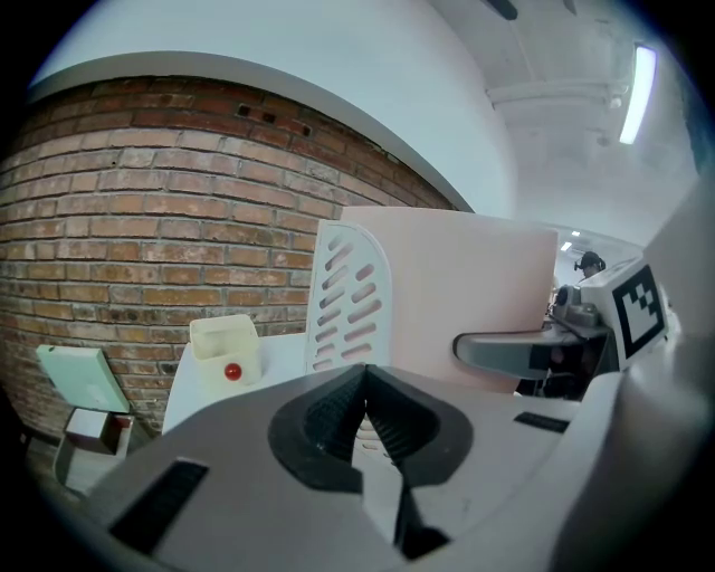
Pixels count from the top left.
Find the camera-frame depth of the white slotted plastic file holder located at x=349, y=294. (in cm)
roughly 17.7 cm

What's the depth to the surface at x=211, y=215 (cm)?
roughly 32.3 cm

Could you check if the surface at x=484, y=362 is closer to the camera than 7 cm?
nope

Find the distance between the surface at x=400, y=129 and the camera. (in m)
roughly 0.425 m

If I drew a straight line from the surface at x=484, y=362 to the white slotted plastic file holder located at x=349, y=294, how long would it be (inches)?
roughly 5.4 in

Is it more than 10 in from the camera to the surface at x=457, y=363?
nope

